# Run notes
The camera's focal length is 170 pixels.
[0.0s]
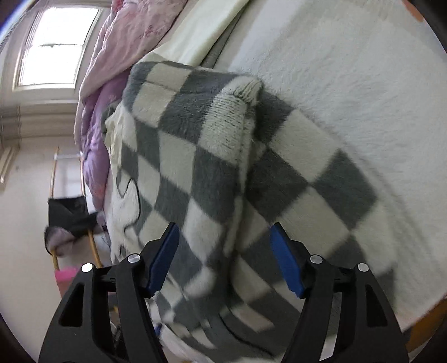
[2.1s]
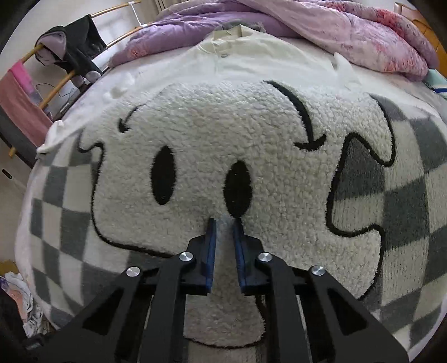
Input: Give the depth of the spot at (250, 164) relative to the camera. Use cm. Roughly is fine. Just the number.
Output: 10
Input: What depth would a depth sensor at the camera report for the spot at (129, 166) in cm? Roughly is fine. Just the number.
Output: 12
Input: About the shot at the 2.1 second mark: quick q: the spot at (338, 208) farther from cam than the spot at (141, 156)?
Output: No.
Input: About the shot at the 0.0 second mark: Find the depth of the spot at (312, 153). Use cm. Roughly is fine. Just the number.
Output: 9
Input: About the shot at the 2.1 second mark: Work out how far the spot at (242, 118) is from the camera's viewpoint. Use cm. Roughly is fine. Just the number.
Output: 10
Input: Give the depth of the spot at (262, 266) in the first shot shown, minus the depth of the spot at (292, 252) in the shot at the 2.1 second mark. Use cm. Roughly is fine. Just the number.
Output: 3
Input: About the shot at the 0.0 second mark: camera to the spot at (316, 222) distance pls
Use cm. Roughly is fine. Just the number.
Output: 9
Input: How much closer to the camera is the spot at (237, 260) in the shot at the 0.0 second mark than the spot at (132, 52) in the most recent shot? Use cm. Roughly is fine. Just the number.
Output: 36
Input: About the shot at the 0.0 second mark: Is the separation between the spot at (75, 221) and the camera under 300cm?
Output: Yes.
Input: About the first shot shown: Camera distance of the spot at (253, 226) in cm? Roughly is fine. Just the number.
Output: 13
